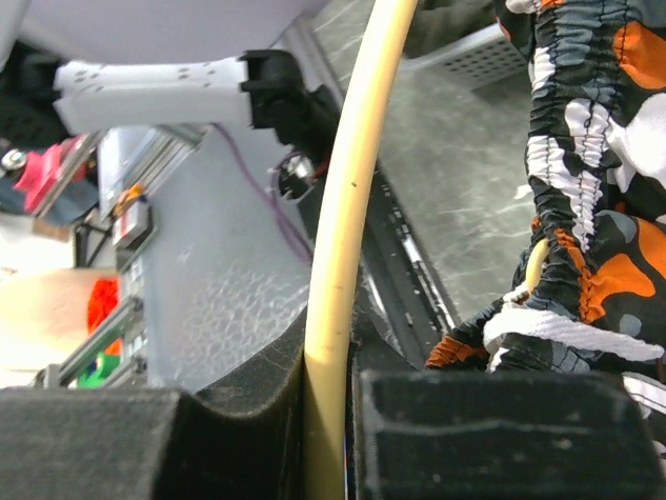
I'd like to know which is nearer the camera: the spot at (396, 307) or the spot at (240, 230).
=> the spot at (396, 307)
What's the distance from my viewpoint to the spot at (153, 231)? A rough figure will do.
=> roughly 88 cm
How much more distant from the viewpoint is the spot at (123, 40) than the spot at (281, 260)? A rough figure will do.
=> roughly 12 cm
